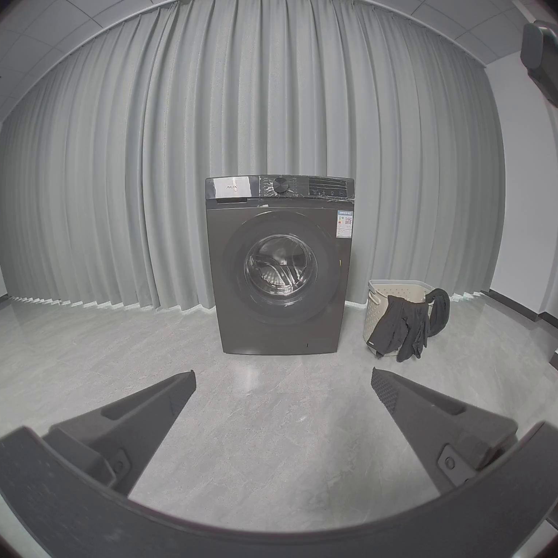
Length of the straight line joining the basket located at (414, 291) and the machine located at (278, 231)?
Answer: 908 millimeters
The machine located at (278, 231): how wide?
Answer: 587 millimeters
